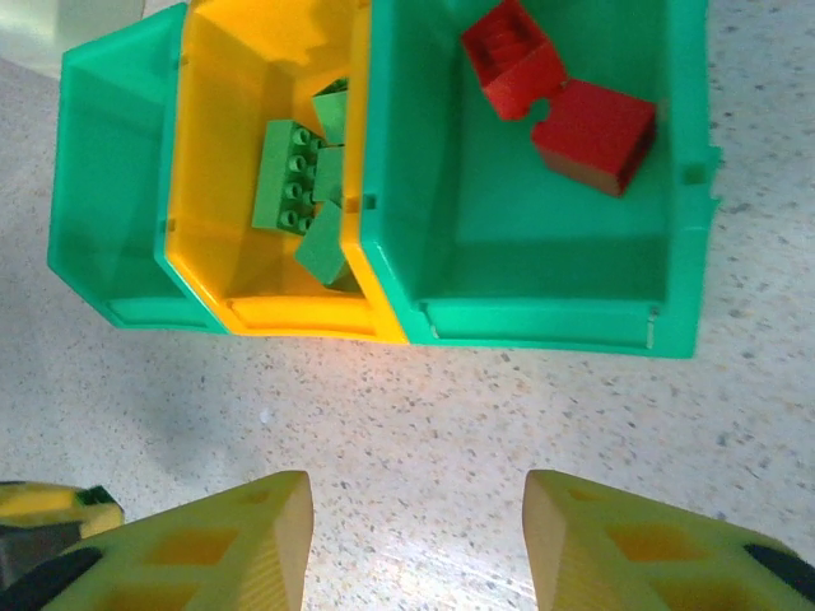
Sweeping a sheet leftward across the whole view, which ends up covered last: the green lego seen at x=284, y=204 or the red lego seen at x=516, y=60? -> The green lego
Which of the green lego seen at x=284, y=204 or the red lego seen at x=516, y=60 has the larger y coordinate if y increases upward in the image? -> The red lego
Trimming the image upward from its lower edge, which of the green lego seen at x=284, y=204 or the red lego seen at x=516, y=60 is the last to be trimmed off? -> The red lego
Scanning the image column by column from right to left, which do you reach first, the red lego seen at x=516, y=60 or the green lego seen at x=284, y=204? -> The red lego
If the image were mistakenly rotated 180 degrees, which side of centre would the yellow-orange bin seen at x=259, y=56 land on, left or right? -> Right
